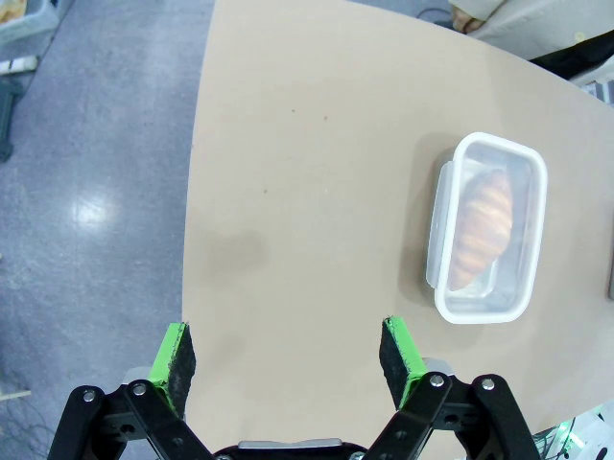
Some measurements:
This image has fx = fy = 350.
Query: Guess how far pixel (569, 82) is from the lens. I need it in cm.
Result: 37.8cm
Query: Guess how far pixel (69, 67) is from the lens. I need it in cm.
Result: 104.4cm
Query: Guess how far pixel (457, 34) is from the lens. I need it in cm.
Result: 34.7cm
